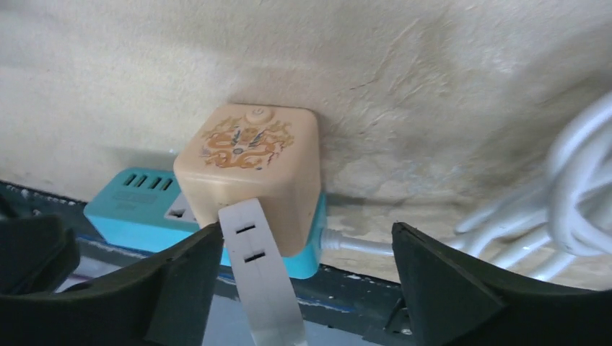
**how far ahead of the gripper tips is the teal power strip along its axis
Report lengths in m. A rough figure will do. Answer in a sentence.**
The remaining forward travel before the fingers are even with the teal power strip is 0.04 metres.

**lateral delta fingertips to the teal power strip
Report lengths in m. A rough figure will do. Answer in a sentence.**
The lateral offset of the teal power strip from the gripper fingertips is 0.11 metres left.

